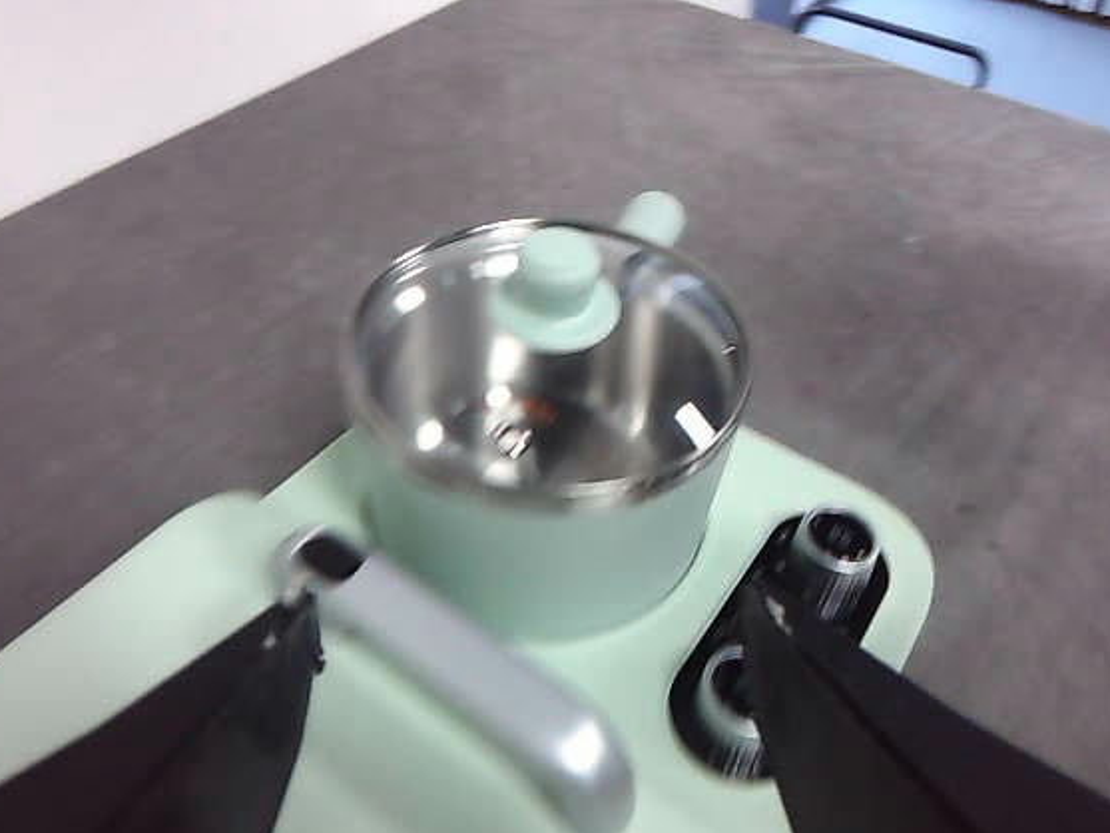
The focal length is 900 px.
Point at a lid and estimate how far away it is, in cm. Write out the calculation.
Location: (551, 317)
Opposite edges: (343, 362), (746, 362)
Size in pixels = 746 − 343 = 403 px
Real size ≈ 15.8 cm
Distance = focal length × real size / size in pixels = 900 × 15.8 / 403 = 35.3 cm
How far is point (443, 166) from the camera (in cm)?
71.4
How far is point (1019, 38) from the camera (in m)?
2.873
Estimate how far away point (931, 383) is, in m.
0.557
